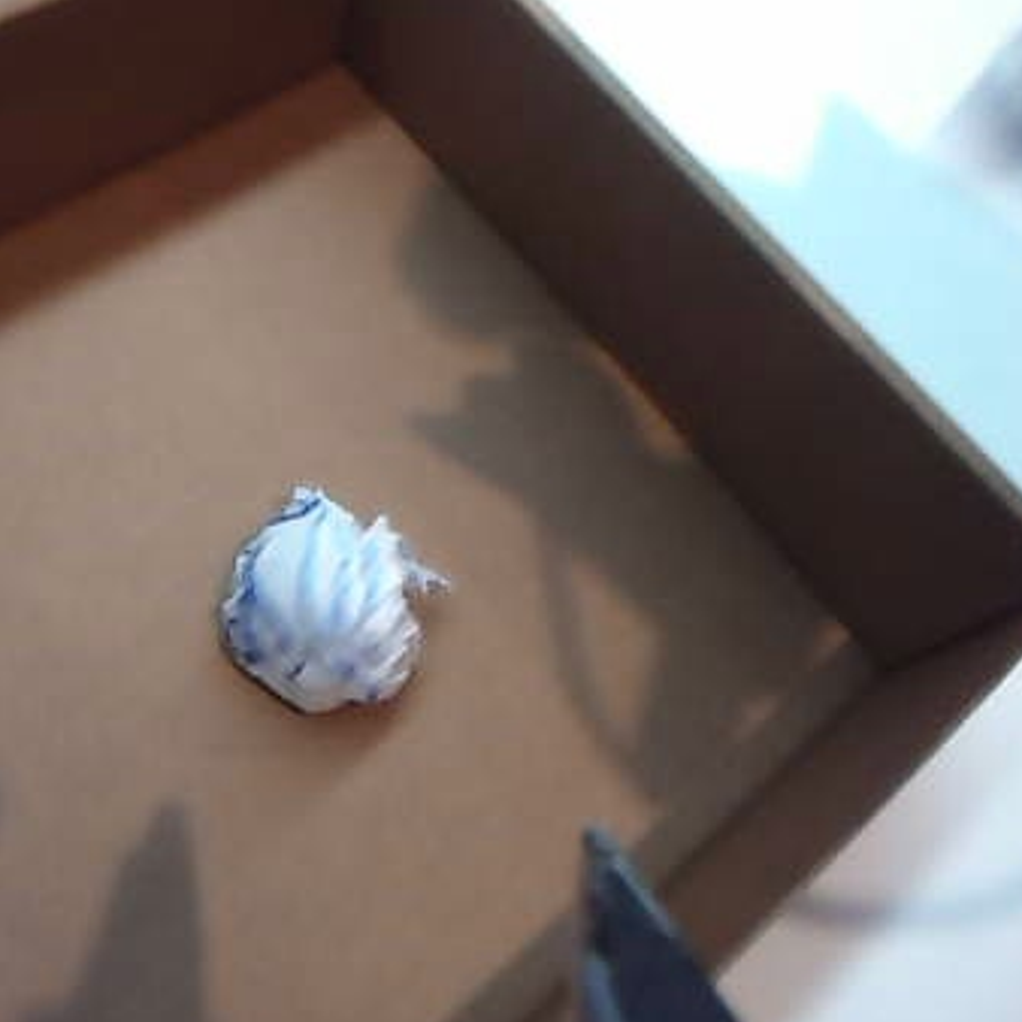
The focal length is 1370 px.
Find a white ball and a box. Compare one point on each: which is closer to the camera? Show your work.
White ball: at (325, 609), depth: about 23.8 cm
Box: at (322, 4), depth: about 30.2 cm
Depths: 23.8 < 30.2
Closer to the camera: white ball
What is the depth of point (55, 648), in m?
0.250
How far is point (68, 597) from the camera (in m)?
0.255
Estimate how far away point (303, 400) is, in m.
0.282
